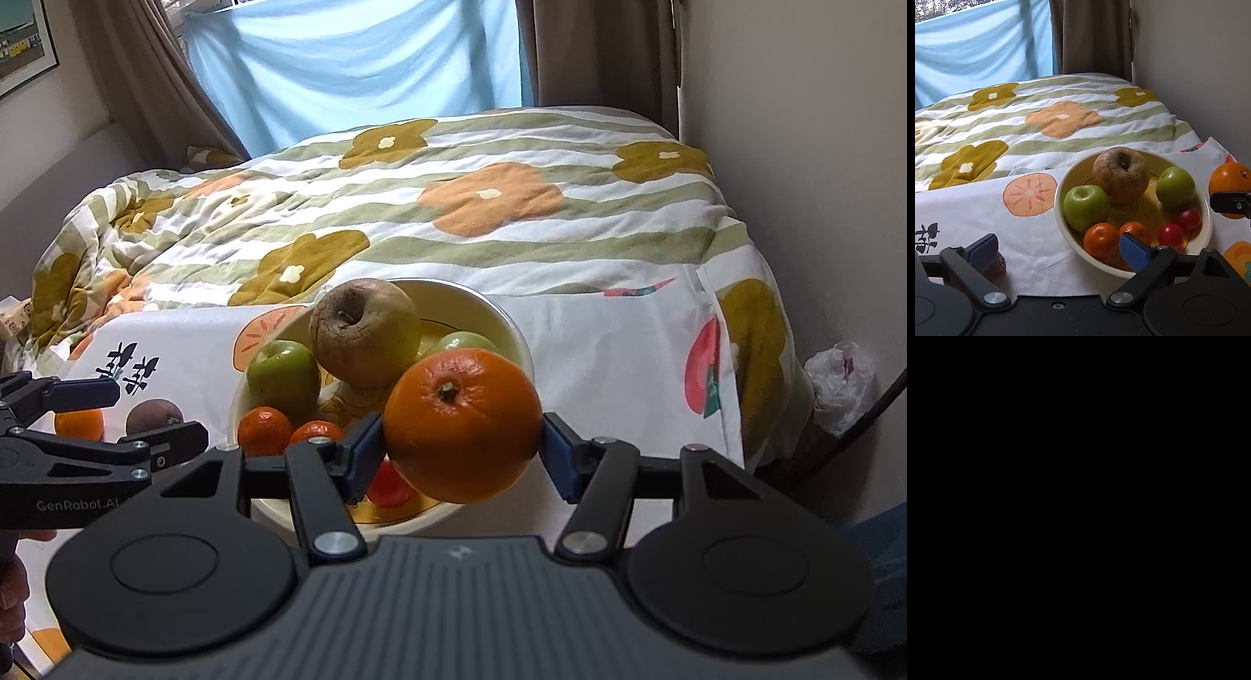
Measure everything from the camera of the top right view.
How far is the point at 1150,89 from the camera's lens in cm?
124.8

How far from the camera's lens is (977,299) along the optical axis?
5.4cm

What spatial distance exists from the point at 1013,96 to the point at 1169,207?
96.1 centimetres

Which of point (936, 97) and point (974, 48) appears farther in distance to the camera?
point (936, 97)

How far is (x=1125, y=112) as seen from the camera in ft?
2.873

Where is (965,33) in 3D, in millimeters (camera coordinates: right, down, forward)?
(-744, -936, 1076)

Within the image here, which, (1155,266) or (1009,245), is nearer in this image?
(1155,266)

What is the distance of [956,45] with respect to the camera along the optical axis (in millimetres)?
1100

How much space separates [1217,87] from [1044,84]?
0.860 meters

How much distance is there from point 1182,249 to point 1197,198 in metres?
0.077

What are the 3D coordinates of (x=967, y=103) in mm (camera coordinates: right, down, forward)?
(-611, -366, 1003)

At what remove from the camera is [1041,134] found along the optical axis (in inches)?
29.35

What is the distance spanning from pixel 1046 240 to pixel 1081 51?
1346 millimetres

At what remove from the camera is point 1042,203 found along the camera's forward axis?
0.289 meters

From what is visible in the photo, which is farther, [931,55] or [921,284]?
[931,55]

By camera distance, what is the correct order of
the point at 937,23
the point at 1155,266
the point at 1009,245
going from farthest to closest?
the point at 937,23 > the point at 1009,245 > the point at 1155,266

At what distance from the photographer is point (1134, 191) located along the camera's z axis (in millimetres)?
246

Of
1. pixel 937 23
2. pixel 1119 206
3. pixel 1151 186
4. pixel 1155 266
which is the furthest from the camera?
pixel 937 23

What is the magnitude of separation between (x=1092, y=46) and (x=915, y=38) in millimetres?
1239

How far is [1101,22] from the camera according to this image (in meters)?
1.180

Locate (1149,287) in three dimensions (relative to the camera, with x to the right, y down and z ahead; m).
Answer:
(0.025, 0.042, 0.067)

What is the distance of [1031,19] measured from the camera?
3.888 feet

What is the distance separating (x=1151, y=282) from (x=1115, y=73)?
154.4 centimetres
